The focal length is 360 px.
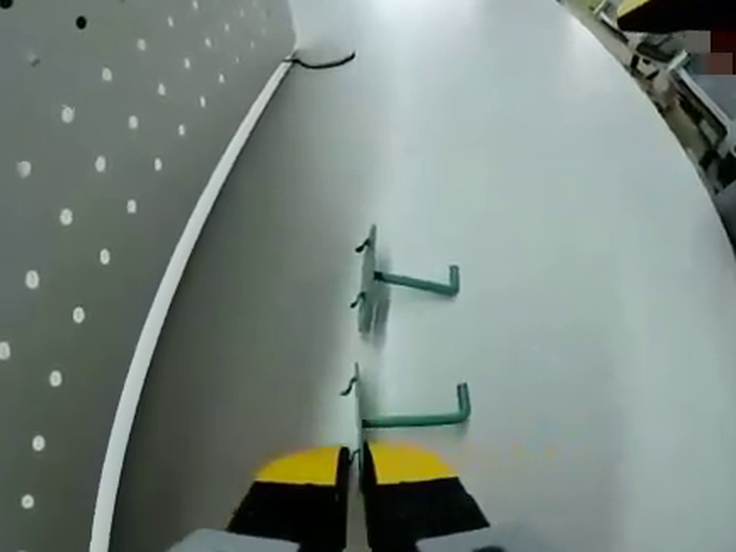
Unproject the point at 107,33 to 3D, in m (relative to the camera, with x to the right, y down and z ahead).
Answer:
(-0.098, -0.094, 0.086)

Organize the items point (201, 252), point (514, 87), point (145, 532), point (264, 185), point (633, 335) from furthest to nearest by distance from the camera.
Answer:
point (514, 87) > point (264, 185) > point (201, 252) > point (633, 335) > point (145, 532)

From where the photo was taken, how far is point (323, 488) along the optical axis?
75mm

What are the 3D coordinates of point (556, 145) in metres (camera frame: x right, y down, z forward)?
(0.125, -0.086, 0.202)

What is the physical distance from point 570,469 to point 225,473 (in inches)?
5.35

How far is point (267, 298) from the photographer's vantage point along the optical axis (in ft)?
0.517

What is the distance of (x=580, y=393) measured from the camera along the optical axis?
0.126 meters

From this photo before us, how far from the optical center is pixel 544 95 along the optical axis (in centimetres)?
23.5

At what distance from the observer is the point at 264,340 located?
147 millimetres

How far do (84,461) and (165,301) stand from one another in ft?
0.288

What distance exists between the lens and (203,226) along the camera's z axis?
183 mm

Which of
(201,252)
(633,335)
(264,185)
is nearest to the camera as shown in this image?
(633,335)

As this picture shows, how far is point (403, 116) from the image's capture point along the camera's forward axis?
0.727 ft

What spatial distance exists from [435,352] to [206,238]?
0.130m

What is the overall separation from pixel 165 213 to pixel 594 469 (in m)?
0.222

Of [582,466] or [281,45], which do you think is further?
[281,45]

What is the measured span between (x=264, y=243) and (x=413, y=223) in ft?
0.245

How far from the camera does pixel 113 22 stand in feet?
0.284

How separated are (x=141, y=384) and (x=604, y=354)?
21.0cm

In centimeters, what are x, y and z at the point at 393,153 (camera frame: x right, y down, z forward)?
(1.5, -7.1, 20.2)

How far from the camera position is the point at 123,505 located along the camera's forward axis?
10.6 cm

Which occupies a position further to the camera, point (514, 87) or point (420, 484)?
point (514, 87)

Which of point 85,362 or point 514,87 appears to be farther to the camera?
point 514,87
